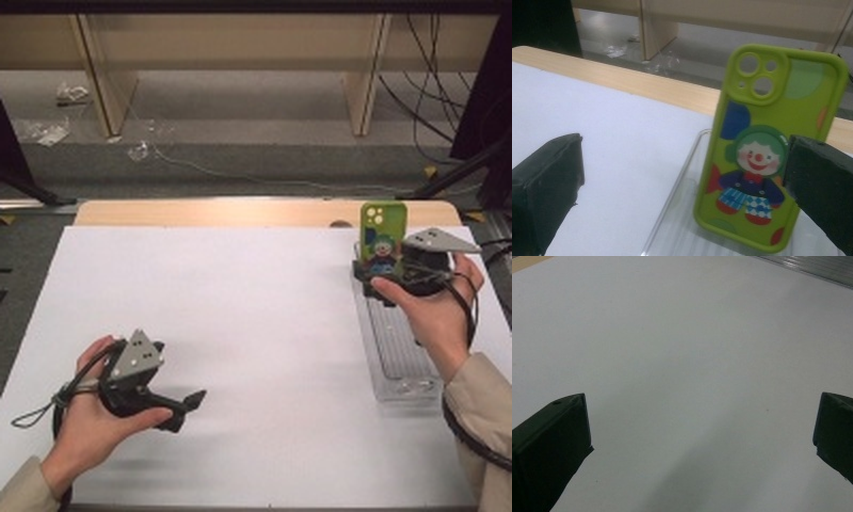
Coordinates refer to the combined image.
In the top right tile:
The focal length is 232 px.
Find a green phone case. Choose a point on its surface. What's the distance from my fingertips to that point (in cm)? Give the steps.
Where the fingertips would meet: at (679, 142), depth: about 11.2 cm
Green phone case: at (769, 143), depth: about 16.9 cm
Ahead = object depth - fingertip depth = 16.9 - 11.2 = 5.7 cm
Right of the fingertips: about 7.0 cm
Down from the fingertips: about 0.5 cm
Distance = sqrt(ahead^2 + right^2 + down^2) = sqrt(5.7^2 + 7.0^2 + 0.5^2) = 9.0 cm
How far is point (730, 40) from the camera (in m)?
2.047
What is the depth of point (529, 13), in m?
1.189
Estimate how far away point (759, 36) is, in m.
1.595
